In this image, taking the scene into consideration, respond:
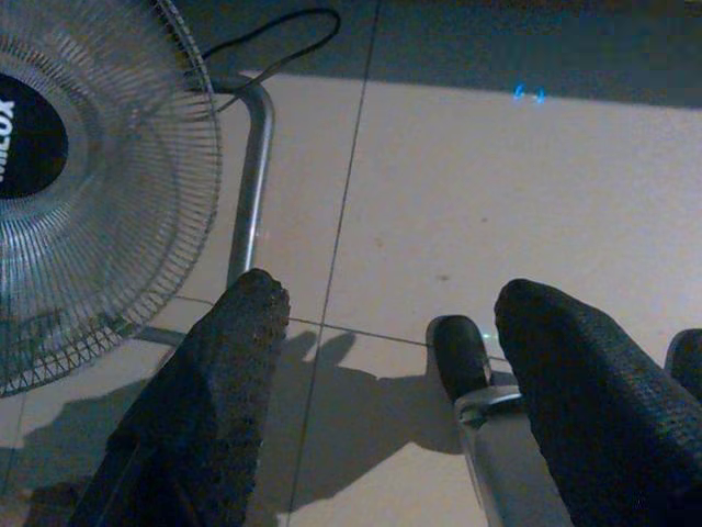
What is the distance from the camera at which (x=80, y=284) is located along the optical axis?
0.419 metres

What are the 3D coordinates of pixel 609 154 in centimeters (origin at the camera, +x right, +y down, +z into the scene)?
(35.4, -15.4, 61.1)

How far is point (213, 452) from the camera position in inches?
2.56

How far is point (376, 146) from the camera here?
66.4cm

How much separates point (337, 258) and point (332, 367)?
6.44 inches

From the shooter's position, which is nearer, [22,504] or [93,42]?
[93,42]

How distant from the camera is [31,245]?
0.398 meters

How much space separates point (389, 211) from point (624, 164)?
13.01 inches

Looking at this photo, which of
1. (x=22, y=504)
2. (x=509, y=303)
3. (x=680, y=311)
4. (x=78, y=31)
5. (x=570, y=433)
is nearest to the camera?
(x=570, y=433)

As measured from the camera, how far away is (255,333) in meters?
0.082

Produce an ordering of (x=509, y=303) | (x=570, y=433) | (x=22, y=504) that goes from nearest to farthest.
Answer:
(x=570, y=433) < (x=509, y=303) < (x=22, y=504)

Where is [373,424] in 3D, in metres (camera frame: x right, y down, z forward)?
(0.027, 0.235, 0.650)

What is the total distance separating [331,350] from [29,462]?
0.560 metres

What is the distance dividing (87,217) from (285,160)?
1.089 feet

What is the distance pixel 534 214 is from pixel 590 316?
59.0 cm

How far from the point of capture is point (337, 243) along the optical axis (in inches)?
26.53

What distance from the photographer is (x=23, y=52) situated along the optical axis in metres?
0.353

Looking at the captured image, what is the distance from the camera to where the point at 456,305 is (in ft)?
2.088

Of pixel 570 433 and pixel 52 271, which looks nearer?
pixel 570 433

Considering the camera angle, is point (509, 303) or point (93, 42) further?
point (93, 42)

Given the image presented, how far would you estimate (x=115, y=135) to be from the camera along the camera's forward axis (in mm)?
410

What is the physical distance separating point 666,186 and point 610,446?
672 mm

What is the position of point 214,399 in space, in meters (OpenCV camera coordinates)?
(-0.021, 0.020, 0.065)
